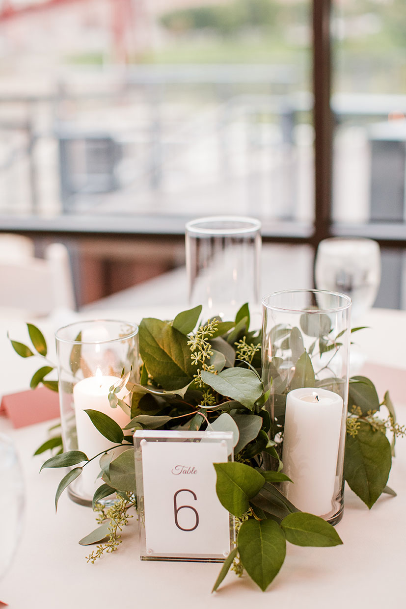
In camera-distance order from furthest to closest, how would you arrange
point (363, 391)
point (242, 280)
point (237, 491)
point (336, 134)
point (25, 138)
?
point (25, 138), point (336, 134), point (242, 280), point (363, 391), point (237, 491)

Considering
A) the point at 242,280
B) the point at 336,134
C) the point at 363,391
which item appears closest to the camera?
the point at 363,391

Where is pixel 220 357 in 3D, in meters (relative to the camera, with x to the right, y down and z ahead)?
(0.02, 0.06, 0.69)

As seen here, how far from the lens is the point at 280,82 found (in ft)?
9.52

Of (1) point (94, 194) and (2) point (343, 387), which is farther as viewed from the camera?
(1) point (94, 194)

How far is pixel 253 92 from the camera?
9.95 feet

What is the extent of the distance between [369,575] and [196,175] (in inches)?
112

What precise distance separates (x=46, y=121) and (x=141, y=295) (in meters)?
1.35

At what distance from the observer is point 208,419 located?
0.67 meters

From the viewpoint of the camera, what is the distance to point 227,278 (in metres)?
1.05

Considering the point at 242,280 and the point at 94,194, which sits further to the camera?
the point at 94,194

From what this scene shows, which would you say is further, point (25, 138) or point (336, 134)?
point (25, 138)

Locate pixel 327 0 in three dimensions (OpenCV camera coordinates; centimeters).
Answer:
(42, -102, 217)

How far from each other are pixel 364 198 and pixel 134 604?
2.17 meters

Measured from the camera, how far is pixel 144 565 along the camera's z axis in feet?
2.03

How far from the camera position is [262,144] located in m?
2.95

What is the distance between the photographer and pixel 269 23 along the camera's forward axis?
270 centimetres

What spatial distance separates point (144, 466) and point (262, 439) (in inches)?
4.6

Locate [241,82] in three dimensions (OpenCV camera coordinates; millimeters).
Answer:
(185, -1062, 3102)

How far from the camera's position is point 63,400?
74 centimetres

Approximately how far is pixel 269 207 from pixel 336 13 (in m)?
0.88

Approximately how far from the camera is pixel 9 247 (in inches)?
117

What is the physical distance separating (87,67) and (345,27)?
4.88 ft
